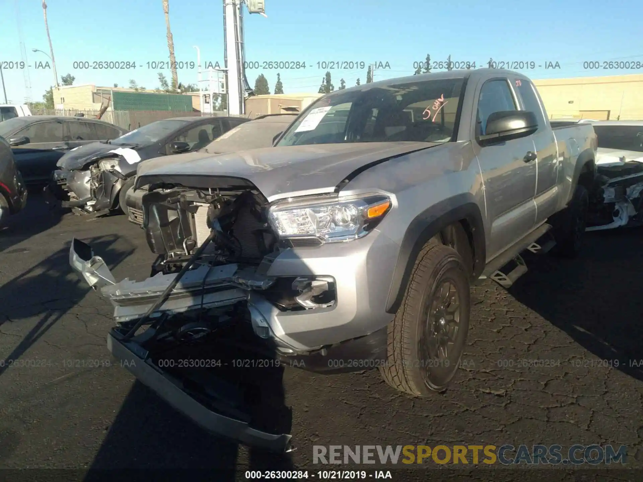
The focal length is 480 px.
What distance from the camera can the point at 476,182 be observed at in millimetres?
3113

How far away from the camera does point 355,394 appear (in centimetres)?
299

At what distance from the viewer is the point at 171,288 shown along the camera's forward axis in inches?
108

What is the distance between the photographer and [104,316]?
4172mm

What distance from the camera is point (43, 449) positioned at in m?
2.51

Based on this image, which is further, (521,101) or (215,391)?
(521,101)

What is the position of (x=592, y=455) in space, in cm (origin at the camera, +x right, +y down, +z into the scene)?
(136, 108, 239)

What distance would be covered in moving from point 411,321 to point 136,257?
4.27m

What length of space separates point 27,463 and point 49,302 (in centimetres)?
241

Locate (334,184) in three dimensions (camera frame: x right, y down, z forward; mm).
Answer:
(65, -276, 2332)

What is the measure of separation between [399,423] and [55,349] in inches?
103

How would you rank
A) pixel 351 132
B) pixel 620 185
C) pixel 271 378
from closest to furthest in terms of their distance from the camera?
pixel 271 378 → pixel 351 132 → pixel 620 185

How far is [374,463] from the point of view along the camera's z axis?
2.41 meters

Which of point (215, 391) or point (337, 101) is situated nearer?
point (215, 391)

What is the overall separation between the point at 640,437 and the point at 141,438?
8.71 ft

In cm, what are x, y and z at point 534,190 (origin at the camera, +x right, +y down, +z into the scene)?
(184, -43, 410)

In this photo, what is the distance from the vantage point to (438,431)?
2.60 meters

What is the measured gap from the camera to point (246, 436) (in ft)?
7.24

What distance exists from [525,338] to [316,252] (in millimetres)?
2204

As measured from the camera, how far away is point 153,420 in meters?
2.74

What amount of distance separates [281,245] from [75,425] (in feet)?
5.28

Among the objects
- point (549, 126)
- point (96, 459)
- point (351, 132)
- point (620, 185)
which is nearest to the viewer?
point (96, 459)

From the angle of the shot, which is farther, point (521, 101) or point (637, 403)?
point (521, 101)
